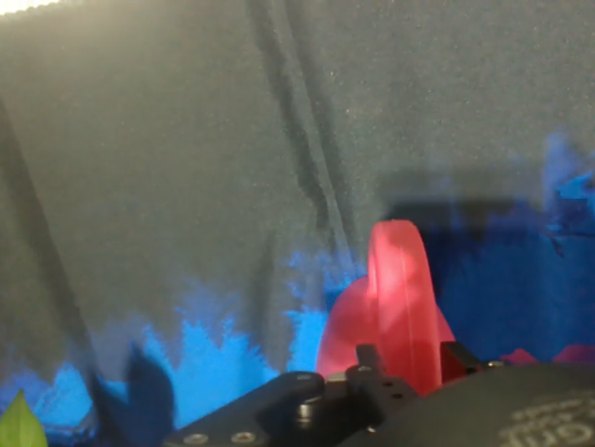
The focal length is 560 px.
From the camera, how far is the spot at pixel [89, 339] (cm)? The spot at pixel [89, 339] appears at a camera distance of 45.2 cm.
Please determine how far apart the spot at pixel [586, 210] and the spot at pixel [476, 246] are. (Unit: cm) Going straight from the spot at pixel [586, 210] to the spot at pixel [476, 246] covers 8.1 cm.
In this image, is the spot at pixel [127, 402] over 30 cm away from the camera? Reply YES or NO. YES
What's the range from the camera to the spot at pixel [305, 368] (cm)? From the lens, the spot at pixel [305, 368] is about 43.5 cm away.
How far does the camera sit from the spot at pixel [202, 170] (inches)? The spot at pixel [202, 170] lies at roughly 16.6 in from the camera.
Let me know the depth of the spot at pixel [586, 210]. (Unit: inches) The estimated depth of the spot at pixel [586, 210] from the camera is 15.7 in.
